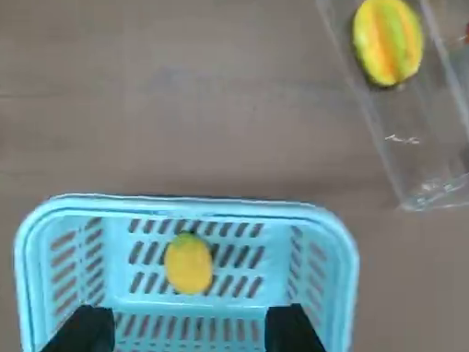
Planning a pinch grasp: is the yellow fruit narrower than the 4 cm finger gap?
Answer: No
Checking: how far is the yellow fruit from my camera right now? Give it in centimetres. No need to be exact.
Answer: ~46 cm
